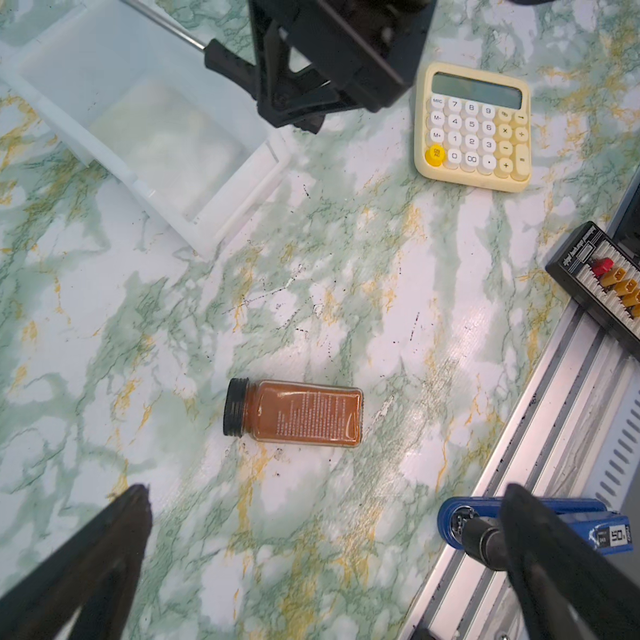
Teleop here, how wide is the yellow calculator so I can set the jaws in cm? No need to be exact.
12 centimetres

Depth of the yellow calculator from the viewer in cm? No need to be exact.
37 centimetres

